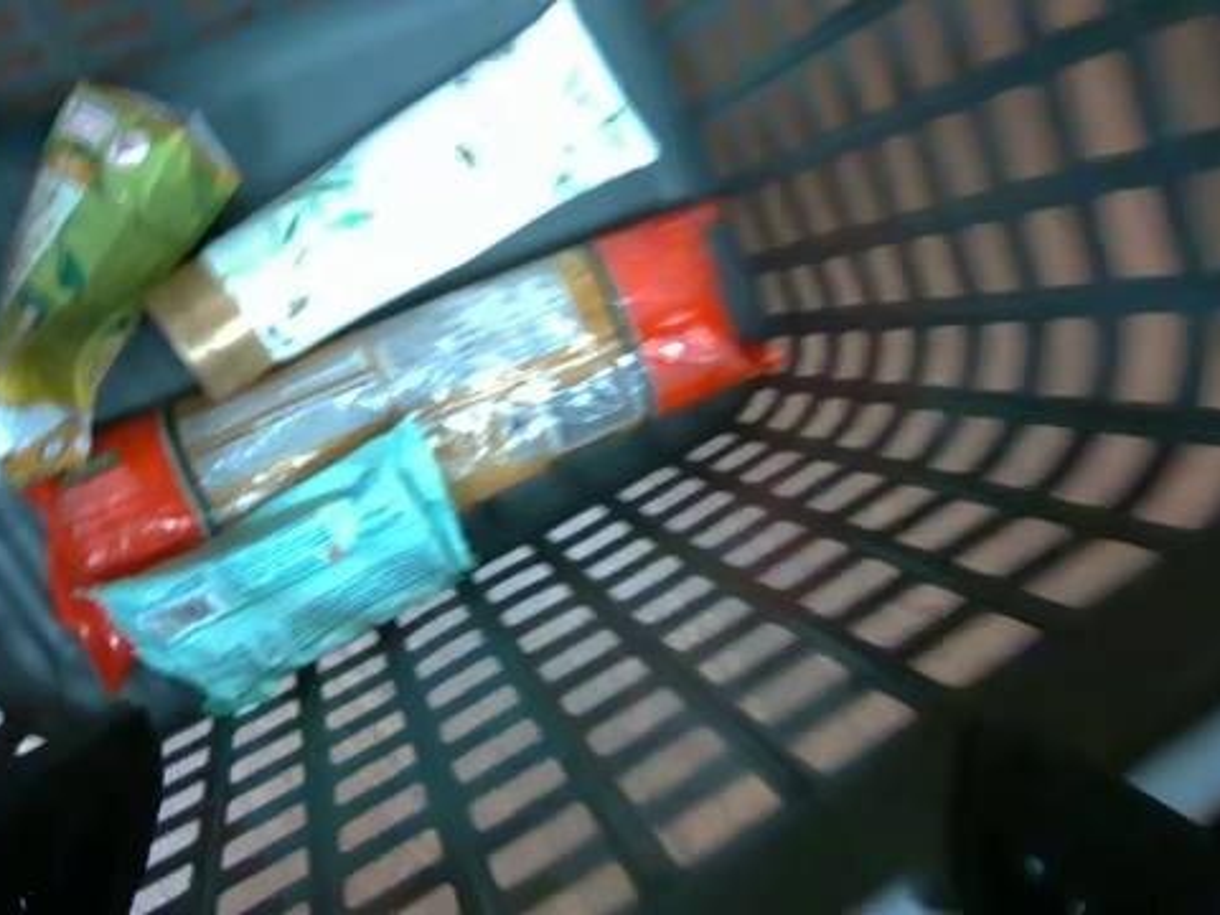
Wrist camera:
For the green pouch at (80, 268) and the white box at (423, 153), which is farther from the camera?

The white box is further.

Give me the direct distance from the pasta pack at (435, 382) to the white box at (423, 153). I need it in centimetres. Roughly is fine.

Roughly 9 centimetres.

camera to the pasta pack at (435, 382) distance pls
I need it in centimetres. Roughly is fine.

I'd estimate 32 centimetres.

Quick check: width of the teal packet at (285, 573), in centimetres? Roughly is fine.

6 centimetres or so.

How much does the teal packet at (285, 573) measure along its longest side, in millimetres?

around 128 millimetres

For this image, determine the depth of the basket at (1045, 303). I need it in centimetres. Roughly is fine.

The depth is 24 centimetres.

